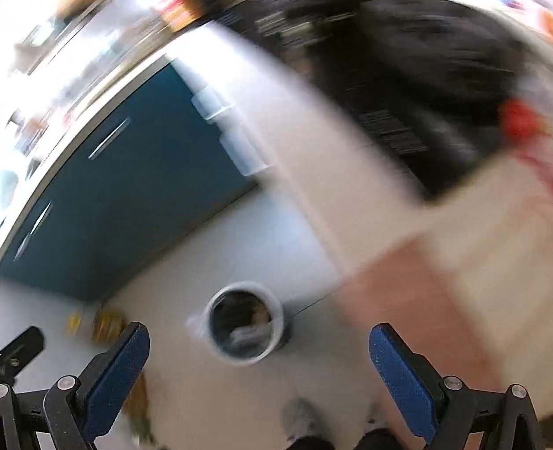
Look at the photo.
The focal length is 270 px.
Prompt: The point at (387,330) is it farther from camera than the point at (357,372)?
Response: Nope

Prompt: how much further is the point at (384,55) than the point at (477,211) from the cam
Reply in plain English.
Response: The point at (384,55) is farther by 10.3 cm.

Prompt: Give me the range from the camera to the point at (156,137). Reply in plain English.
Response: Maybe 76.9 cm.

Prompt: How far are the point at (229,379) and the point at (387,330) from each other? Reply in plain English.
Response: My estimate is 104.1 cm.

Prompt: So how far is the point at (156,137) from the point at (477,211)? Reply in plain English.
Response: 84.0 cm or so.

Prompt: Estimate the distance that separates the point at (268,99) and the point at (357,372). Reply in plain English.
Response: approx 87.6 cm

